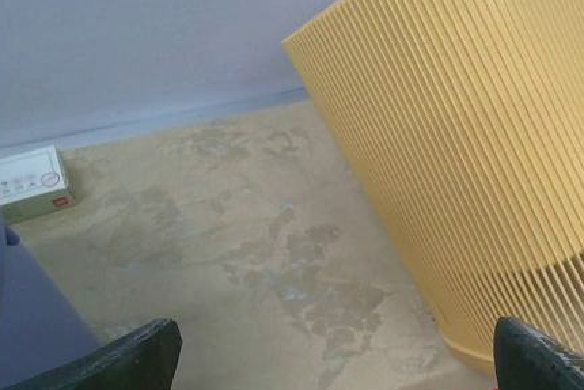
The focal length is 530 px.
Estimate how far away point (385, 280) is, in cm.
54.3
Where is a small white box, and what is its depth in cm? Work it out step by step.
Pixel: (29, 182)
Edges: (19, 154), (38, 214)
Apparent size = sqrt((38 - 19)**2 + (214 - 154)**2) = 63 px
Actual size ~ 6.4 cm
Depth = focal length * actual size / apparent size = 530 * 6.4 / 63 = 53.8 cm
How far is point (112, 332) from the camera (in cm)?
48.7
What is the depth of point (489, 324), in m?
0.387
